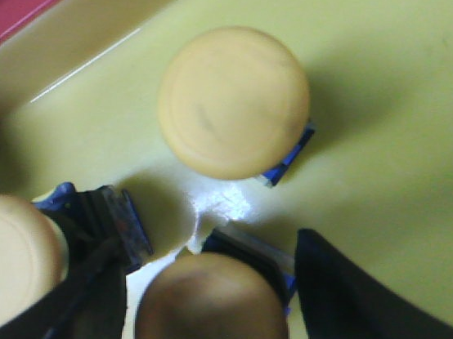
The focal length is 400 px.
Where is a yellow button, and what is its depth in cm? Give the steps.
Location: (233, 101)
Edge pixels: (190, 167), (276, 39)
Span in pixels = √((276 − 190)² + (167 − 39)²) = 154 px
True span ≈ 3.8 cm
Depth = focal length × true span / span in pixels = 400 × 3.8 / 154 = 9.9 cm
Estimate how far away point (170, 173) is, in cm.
18.0
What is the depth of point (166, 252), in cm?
17.8
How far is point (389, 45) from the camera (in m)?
0.16
